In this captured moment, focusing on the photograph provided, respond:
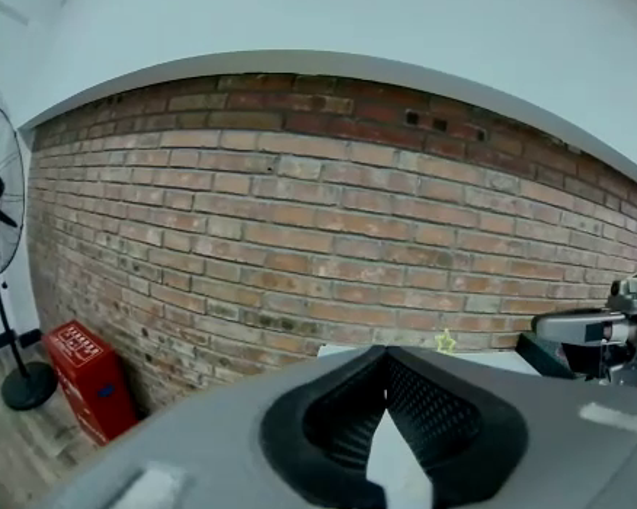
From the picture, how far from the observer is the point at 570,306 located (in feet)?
1.40

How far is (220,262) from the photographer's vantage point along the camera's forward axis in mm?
616

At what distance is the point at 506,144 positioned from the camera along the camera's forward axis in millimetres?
409

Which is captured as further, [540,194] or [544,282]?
[544,282]

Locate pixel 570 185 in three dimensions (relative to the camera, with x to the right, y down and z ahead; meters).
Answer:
(0.756, -0.213, 0.371)

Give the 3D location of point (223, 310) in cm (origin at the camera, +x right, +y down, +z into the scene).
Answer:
(-27.8, 16.0, 63.8)

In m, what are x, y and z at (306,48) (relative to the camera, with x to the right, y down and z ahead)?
(-0.052, -0.414, 0.354)

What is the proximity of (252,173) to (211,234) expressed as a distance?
20.0 cm

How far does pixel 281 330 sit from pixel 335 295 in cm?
18.6

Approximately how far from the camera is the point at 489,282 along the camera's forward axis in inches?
18.90

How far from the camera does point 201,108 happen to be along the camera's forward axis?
56.6 cm

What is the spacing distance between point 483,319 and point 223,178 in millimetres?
825

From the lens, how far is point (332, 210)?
53.5cm

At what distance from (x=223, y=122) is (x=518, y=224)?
0.87m

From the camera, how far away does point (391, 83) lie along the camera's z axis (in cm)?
41.3

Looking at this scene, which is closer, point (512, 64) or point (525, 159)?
point (512, 64)

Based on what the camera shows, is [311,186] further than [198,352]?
No

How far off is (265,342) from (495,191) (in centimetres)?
76.6

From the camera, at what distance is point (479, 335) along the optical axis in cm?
50.8

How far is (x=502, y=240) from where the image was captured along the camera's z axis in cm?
45.5

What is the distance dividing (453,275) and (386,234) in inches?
8.35
